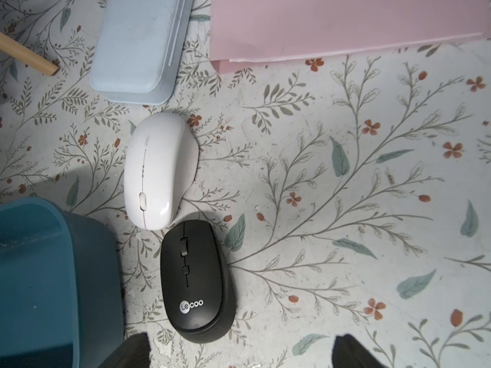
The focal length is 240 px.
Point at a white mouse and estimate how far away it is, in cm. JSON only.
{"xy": [161, 161], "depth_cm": 22.1}
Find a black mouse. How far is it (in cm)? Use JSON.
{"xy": [199, 302], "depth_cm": 19.3}
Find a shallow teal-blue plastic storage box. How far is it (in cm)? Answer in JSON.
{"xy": [17, 325], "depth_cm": 26.6}
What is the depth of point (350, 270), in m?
0.200
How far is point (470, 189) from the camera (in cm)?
18.7
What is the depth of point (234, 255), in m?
0.224
